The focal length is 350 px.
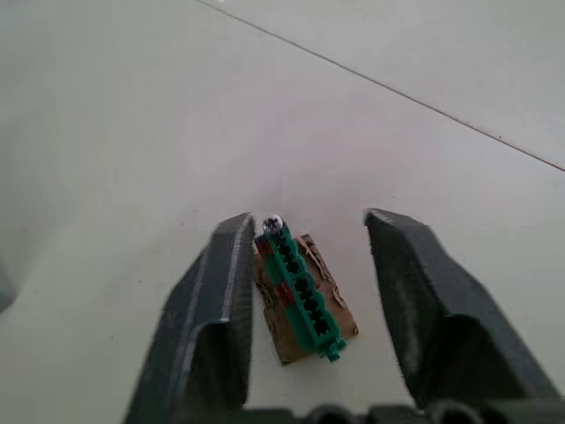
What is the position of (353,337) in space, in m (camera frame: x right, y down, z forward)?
(0.024, 0.043, 0.115)

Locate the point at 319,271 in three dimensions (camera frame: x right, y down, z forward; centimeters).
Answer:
(1.3, 2.3, 12.5)

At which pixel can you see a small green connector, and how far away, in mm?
[301,296], 112 mm

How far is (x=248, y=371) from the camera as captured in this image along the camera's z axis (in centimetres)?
7.3

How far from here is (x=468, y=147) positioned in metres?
0.16

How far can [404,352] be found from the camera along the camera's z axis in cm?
7.3

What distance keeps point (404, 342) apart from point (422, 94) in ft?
0.47

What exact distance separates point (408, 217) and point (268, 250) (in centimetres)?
5.0

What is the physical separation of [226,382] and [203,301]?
0.02 m

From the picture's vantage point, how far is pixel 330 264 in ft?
0.42

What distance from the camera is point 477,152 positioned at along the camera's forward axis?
15.5 cm

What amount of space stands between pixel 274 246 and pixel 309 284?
2.0 cm

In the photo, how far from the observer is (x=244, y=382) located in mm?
68

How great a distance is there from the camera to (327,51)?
0.674 feet

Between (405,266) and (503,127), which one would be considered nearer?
(405,266)

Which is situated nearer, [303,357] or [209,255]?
[209,255]

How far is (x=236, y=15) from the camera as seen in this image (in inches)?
9.15
